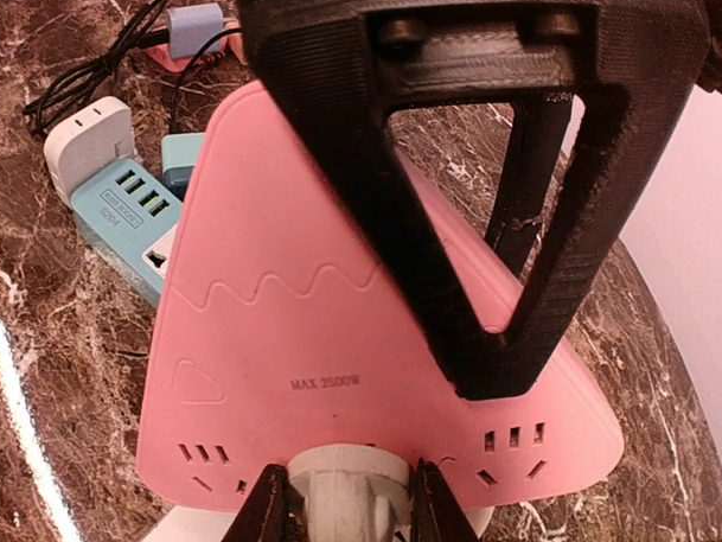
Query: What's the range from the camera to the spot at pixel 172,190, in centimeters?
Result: around 22.7 centimeters
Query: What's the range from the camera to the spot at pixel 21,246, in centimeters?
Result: around 18.7 centimeters
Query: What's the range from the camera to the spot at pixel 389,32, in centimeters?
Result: around 4.4 centimeters
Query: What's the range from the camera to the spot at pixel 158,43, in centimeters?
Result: around 25.8 centimeters
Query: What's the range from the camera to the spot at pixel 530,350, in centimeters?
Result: around 7.2 centimeters
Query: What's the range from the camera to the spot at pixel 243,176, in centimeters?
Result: around 7.0 centimeters
